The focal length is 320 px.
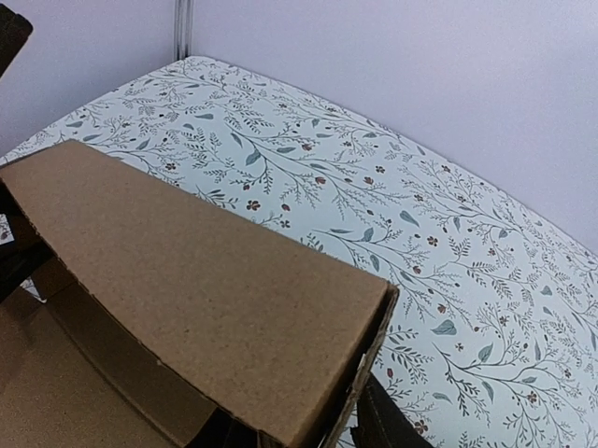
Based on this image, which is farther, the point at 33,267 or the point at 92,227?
the point at 33,267

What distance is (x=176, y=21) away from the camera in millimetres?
600

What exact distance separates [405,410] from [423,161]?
1.341 feet

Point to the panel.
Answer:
(197,281)

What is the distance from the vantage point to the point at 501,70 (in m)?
0.408

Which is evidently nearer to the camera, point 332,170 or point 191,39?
point 332,170

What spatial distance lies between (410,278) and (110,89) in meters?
0.652

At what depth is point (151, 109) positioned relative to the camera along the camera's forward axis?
475 millimetres

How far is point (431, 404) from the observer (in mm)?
254

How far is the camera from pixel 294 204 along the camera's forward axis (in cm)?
39.1

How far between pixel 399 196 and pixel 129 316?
427mm

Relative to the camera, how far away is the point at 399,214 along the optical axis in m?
0.417

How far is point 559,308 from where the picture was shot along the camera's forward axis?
361 millimetres

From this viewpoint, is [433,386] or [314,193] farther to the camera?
[314,193]

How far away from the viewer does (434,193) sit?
0.467 m

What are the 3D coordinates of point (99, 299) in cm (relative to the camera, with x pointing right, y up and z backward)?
(-4.5, -1.7, -6.0)

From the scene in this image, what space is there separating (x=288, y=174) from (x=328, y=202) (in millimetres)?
69

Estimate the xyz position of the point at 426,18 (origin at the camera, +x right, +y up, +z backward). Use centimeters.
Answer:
(20.6, 33.2, -41.8)
